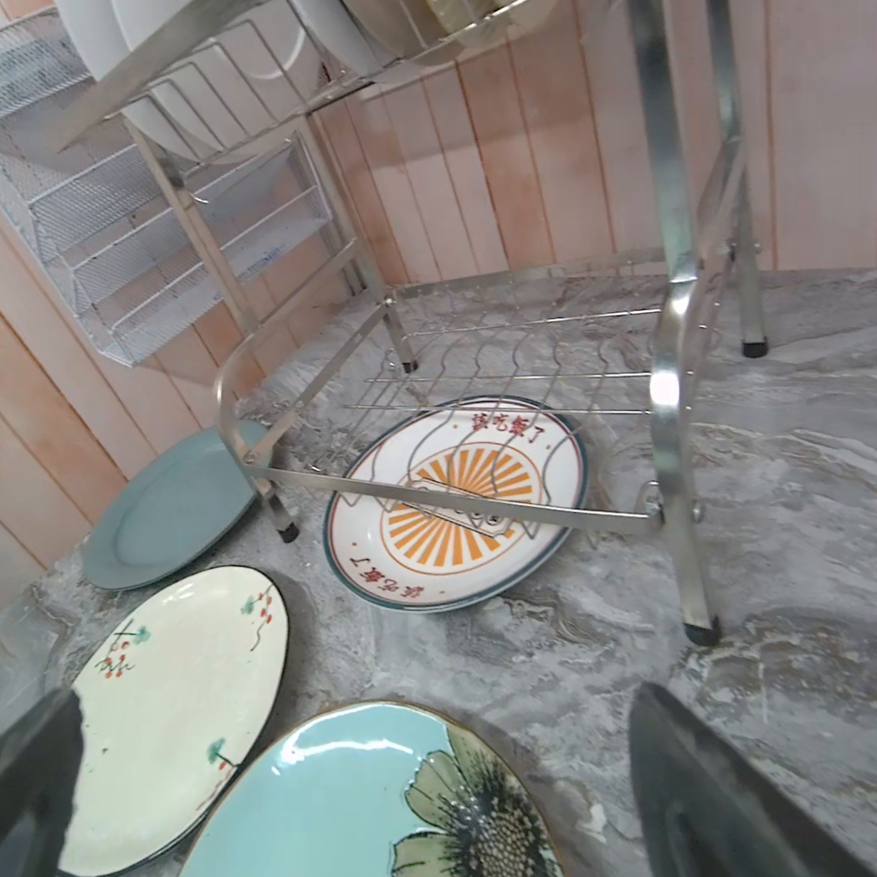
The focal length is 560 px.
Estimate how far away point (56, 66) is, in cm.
57.0
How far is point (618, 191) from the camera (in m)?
0.583
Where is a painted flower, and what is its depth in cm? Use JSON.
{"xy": [484, 862], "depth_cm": 24.5}
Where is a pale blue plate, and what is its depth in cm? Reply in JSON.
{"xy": [316, 834], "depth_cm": 28.4}
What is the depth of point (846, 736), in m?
0.233
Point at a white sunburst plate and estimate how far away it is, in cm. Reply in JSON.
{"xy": [489, 447], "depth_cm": 47.7}
